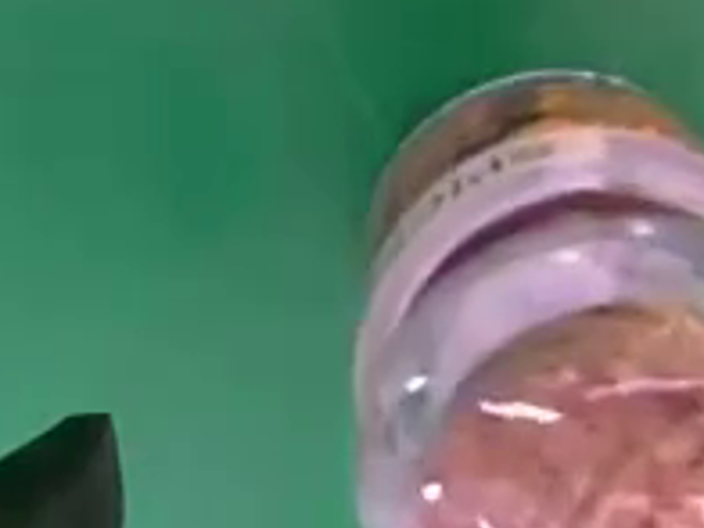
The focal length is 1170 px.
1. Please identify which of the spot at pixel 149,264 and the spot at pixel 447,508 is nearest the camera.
spot at pixel 447,508
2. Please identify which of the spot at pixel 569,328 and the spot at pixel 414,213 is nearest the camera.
spot at pixel 569,328
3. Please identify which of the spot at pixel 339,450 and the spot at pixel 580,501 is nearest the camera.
spot at pixel 580,501
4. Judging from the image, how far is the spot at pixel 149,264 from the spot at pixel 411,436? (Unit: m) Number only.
0.06
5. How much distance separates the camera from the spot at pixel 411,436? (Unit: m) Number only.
0.09
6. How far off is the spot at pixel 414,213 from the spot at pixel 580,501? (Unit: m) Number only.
0.03
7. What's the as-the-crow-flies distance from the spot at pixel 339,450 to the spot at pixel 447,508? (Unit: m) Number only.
0.06
